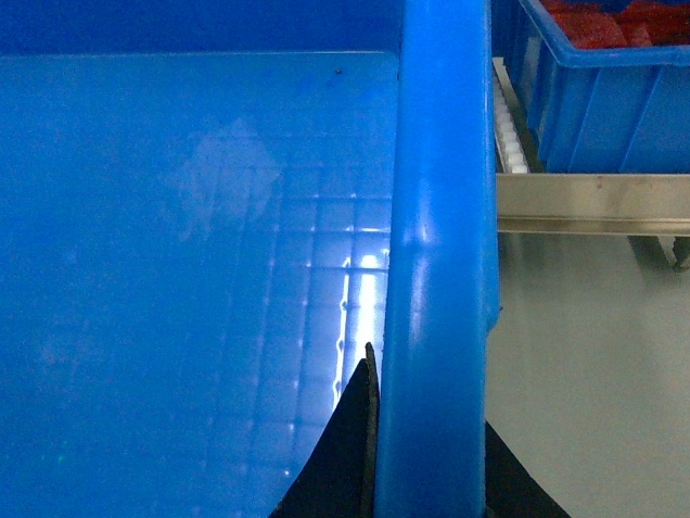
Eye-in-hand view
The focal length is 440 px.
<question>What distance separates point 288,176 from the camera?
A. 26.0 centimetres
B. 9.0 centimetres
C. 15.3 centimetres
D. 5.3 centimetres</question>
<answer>A</answer>
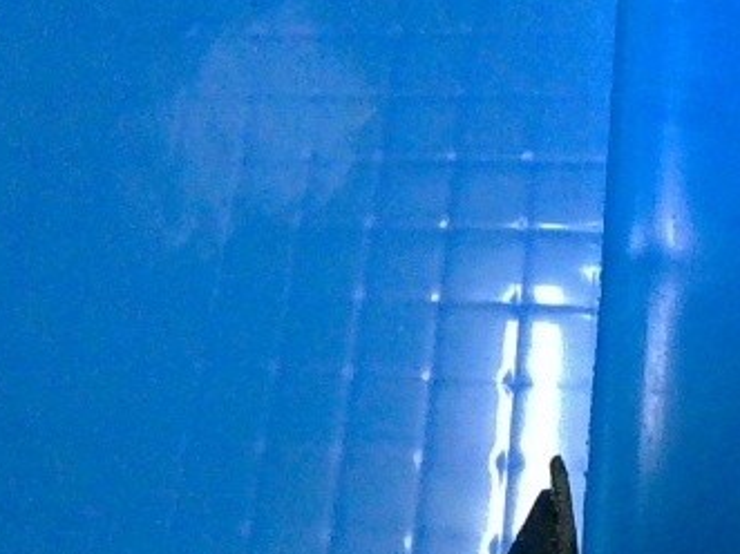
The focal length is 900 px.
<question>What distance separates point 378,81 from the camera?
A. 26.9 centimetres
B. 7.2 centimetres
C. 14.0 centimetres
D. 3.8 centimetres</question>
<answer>A</answer>
